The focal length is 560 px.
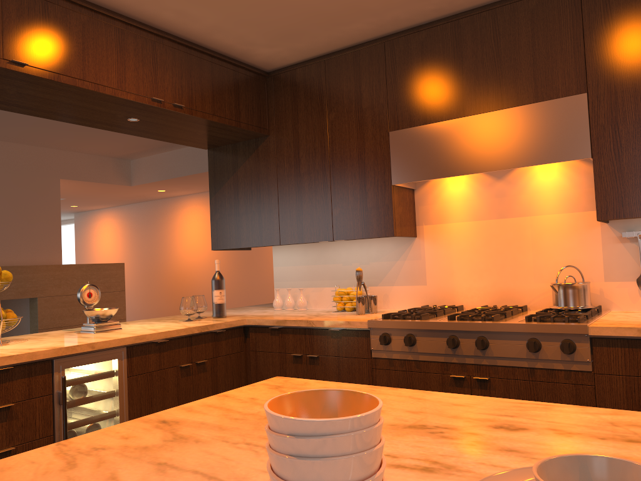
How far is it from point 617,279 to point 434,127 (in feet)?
4.11

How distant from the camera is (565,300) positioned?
9.16 ft

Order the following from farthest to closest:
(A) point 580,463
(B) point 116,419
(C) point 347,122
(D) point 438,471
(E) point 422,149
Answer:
1. (C) point 347,122
2. (E) point 422,149
3. (B) point 116,419
4. (D) point 438,471
5. (A) point 580,463

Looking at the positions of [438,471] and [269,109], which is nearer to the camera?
[438,471]

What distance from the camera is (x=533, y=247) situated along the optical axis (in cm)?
311

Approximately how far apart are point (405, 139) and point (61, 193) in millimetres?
7528

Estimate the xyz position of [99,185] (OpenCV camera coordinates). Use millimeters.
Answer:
(-3333, -837, 8385)

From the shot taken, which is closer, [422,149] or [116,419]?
[116,419]

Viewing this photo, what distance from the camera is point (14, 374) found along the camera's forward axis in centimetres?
232

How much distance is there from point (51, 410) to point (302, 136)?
7.11 ft

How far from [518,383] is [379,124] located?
1667 millimetres

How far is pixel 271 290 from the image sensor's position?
28.9ft

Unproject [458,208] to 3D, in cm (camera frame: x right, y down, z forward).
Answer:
(84, -19, 337)

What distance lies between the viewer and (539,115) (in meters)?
2.81

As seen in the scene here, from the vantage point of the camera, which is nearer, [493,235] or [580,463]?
[580,463]

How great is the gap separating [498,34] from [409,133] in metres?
0.69

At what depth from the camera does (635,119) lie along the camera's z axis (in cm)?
257

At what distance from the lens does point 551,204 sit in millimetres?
3062

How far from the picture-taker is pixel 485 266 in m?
3.27

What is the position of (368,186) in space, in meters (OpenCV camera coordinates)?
(0.29, -0.33, 3.38)

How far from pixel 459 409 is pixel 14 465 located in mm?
826

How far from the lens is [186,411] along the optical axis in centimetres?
123

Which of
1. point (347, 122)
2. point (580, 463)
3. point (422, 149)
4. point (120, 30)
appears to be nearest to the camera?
point (580, 463)
